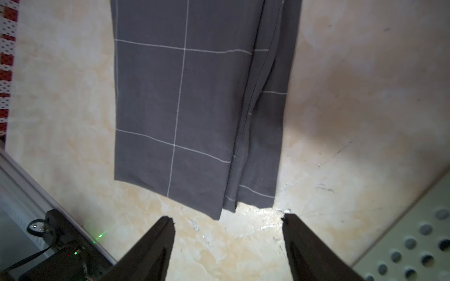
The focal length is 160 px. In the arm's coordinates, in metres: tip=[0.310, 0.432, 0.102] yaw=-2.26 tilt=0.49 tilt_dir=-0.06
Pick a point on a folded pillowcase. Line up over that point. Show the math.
Folded pillowcase: at (195, 109)
Where the gripper would land: (247, 183)
Offset right in the image ≈ -0.056 m
Offset up in the image ≈ 0.076 m
Image right, in the arm's axes = (cos(yaw), sin(yaw)) = (cos(-2.26), sin(-2.26)) = (-0.636, -0.772)
Image up, in the arm's axes = (-sin(yaw), cos(yaw)) = (0.772, -0.636)
Move = offset right · image right + offset up · image up = -0.056 · (-0.636, -0.772) + 0.076 · (0.772, -0.636) = (0.094, -0.005) m
Goal = tip + move = (0.310, 0.432) + (0.094, -0.005) = (0.404, 0.427) m
Length of the move = √(0.094² + (-0.005)²) = 0.094 m
Already lined up (within 0.02 m)? 0.094 ≥ 0.02, so no
